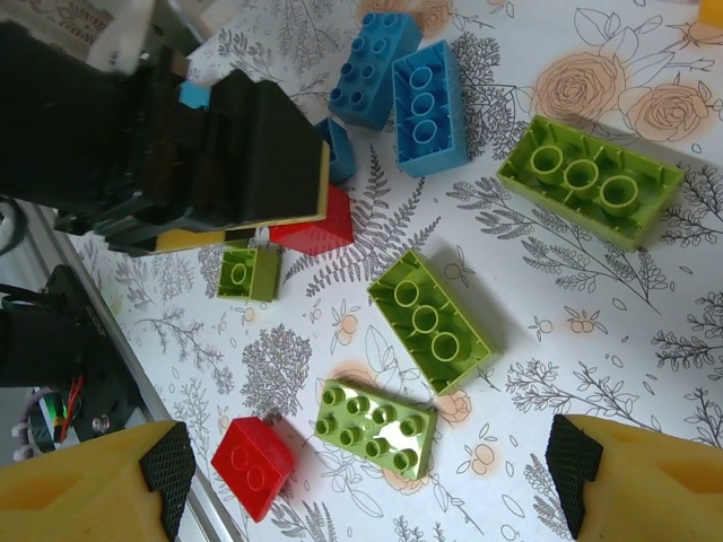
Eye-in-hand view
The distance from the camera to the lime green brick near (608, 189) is 6.9 inches.
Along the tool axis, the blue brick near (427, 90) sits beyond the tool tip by 7.1 inches.
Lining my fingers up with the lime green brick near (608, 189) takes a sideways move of 3.8 inches to the right.
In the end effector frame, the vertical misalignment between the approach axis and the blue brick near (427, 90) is 2.3 inches up.
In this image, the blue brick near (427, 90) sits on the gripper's right.
